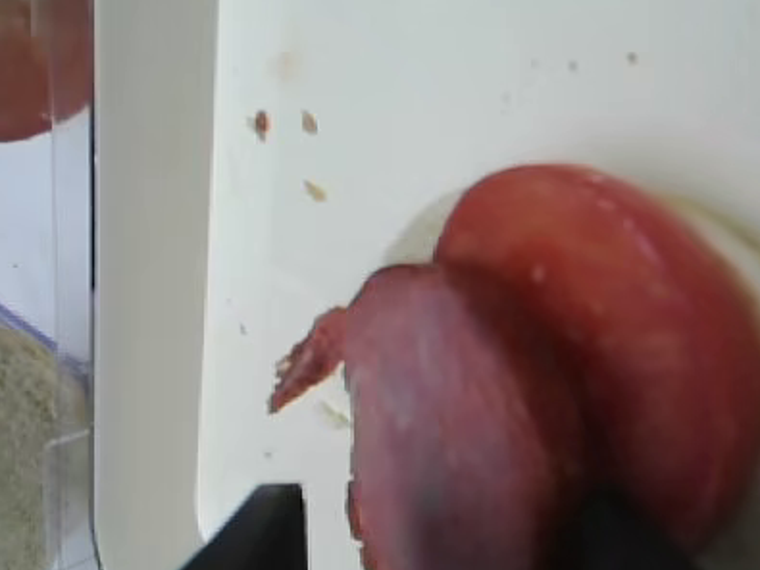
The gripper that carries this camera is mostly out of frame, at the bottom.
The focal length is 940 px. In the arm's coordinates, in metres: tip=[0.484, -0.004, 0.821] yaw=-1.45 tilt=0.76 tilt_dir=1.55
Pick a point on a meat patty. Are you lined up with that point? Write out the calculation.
Meat patty: at (451, 466)
Spot straight below the gripper: (456, 552)
Error right in the picture ≈ -0.002 m
Error up in the picture ≈ 0.011 m
Picture right, in the arm's axes = (cos(yaw), sin(yaw)) = (cos(-1.45), sin(-1.45)) = (0.121, -0.993)
Picture up, in the arm's axes = (-sin(yaw), cos(yaw)) = (0.993, 0.121)
Move = error right * picture right + error up * picture up = -0.002 * (0.121, -0.993) + 0.011 * (0.993, 0.121) = (0.011, 0.003) m
Goal = tip + move = (0.484, -0.004) + (0.011, 0.003) = (0.495, -0.001) m
Length of the move = sqrt(0.011^2 + 0.003^2) = 0.011 m
Lined up (within 0.02 m)? 0.011 < 0.02, so yes
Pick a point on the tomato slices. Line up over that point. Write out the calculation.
Tomato slices: at (660, 351)
Spot straight below the gripper: (456, 552)
Error right in the picture ≈ 0.015 m
Error up in the picture ≈ 0.025 m
Picture right, in the arm's axes = (cos(yaw), sin(yaw)) = (cos(-1.45), sin(-1.45)) = (0.121, -0.993)
Picture up, in the arm's axes = (-sin(yaw), cos(yaw)) = (0.993, 0.121)
Move = error right * picture right + error up * picture up = 0.015 * (0.121, -0.993) + 0.025 * (0.993, 0.121) = (0.027, -0.012) m
Goal = tip + move = (0.484, -0.004) + (0.027, -0.012) = (0.511, -0.016) m
Length of the move = sqrt(0.027^2 + (-0.012)^2) = 0.030 m
Already lined up (within 0.02 m)? 0.030 >= 0.02, so no
